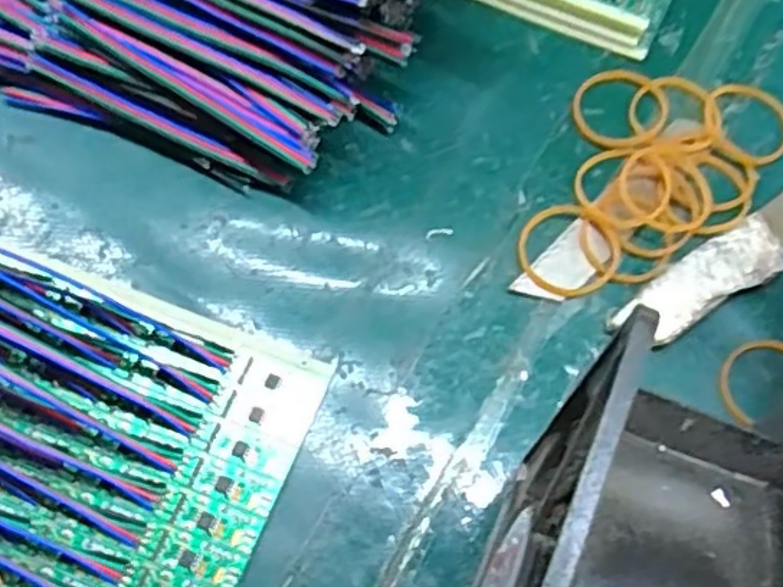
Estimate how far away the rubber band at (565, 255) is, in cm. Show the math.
Edges: (589, 224), (520, 295)
Real size: about 3.3 cm
Size in pixels = sqrt((589 - 520)^2 + (295 - 224)^2) = 99 px
Focal length: about 810 px
Depth = focal length * real size / size in pixels = 810 * 3.3 / 99 = 27.0 cm
